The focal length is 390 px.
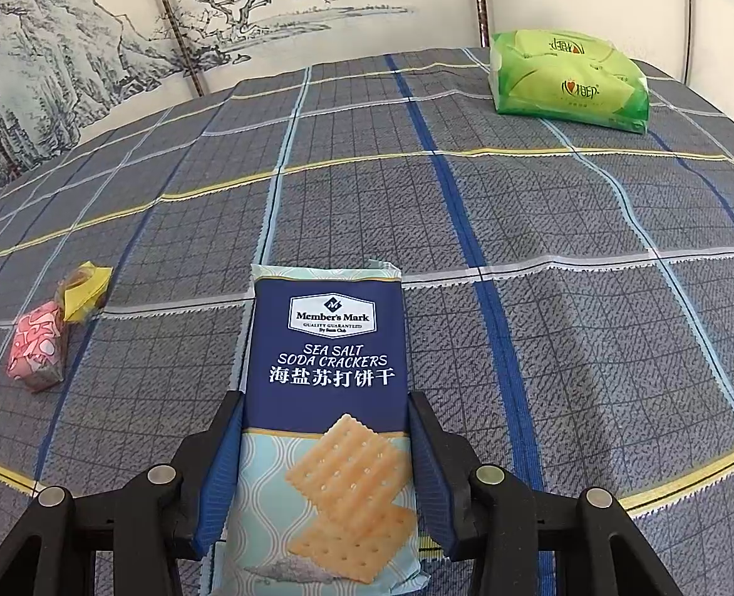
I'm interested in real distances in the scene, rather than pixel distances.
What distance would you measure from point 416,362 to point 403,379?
0.03m

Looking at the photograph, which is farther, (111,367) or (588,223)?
(588,223)

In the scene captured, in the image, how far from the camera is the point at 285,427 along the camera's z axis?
0.347ft

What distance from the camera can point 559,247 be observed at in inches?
6.74

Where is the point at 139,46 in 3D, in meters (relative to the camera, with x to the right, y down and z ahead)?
(-0.375, -0.441, 0.472)

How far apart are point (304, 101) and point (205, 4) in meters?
0.35

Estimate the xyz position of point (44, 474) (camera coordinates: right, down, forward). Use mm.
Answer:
(-150, 85, 120)

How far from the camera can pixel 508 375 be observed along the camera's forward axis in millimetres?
134

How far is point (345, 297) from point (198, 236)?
0.13m

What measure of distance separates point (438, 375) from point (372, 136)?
19.9 centimetres

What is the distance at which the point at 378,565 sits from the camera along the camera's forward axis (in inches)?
3.34

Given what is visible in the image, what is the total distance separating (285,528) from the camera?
8.9cm

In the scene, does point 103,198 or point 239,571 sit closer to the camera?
point 239,571

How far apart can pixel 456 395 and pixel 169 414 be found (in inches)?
4.51

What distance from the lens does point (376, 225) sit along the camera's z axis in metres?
0.20

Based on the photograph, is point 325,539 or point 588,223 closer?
point 325,539

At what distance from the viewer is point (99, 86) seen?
1.647ft

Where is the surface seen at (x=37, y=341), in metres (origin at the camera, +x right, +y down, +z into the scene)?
(-0.172, 0.023, 0.147)

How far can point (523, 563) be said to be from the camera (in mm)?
52

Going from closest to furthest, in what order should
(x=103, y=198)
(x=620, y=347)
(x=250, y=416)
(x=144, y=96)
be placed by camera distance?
(x=250, y=416) → (x=620, y=347) → (x=103, y=198) → (x=144, y=96)

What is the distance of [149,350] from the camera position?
0.537 ft

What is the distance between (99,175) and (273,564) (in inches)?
17.00

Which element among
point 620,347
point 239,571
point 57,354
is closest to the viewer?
point 239,571
